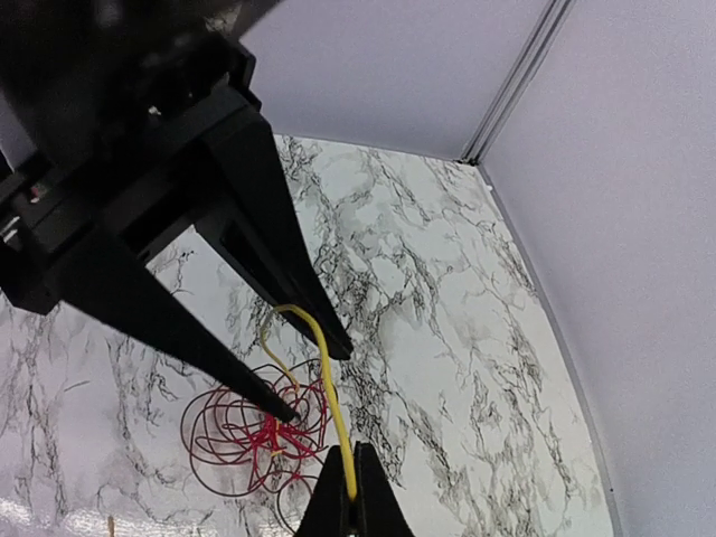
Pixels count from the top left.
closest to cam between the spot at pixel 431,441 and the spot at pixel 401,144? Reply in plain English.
Of the spot at pixel 431,441 and the spot at pixel 401,144, the shallower in depth is the spot at pixel 431,441.
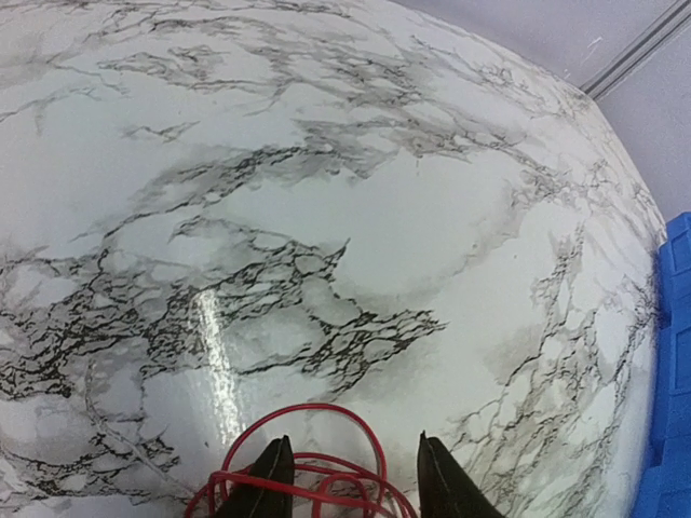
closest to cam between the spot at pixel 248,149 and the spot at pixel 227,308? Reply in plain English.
Of the spot at pixel 248,149 and the spot at pixel 227,308, the shallower in depth is the spot at pixel 227,308.
